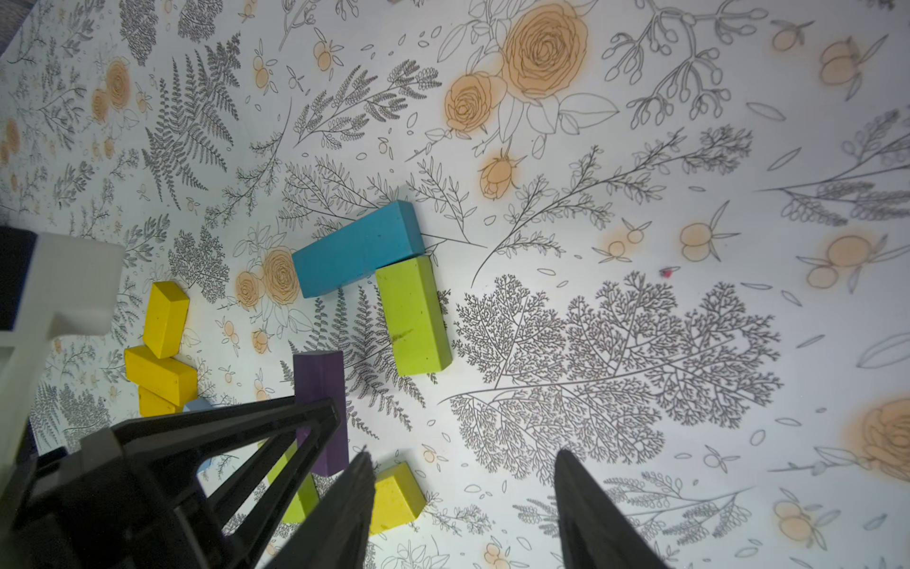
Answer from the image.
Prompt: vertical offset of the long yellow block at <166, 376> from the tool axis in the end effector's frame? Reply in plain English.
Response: The up/down move of the end effector in its own frame that lines it up with the long yellow block at <166, 376> is 11.0 cm down.

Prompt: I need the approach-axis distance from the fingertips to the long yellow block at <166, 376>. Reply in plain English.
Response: The approach depth from the fingertips to the long yellow block at <166, 376> is about 16.1 cm.

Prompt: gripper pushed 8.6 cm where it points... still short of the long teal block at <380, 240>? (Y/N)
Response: Y

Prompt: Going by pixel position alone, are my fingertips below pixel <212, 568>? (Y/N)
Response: N.

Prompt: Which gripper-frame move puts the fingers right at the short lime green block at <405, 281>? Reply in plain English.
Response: Reaching the short lime green block at <405, 281> means the fingers travel 3.1 cm left, 1.1 cm up and 9.7 cm forward.

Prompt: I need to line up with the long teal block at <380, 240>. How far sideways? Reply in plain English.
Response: The side-to-side move that centers the gripper on the long teal block at <380, 240> is 4.6 cm left.

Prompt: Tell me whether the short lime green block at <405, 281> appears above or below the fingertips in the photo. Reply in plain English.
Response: The short lime green block at <405, 281> appears above the fingertips in the photo.

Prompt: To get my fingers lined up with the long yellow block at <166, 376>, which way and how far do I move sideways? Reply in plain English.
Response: The left/right gap between the gripper fingers and the long yellow block at <166, 376> measures 27.0 cm left.

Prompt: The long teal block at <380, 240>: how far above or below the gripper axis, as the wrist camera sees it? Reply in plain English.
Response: Looking through the wrist camera, the vertical separation between the gripper's forward line and the long teal block at <380, 240> is 2.9 cm up.

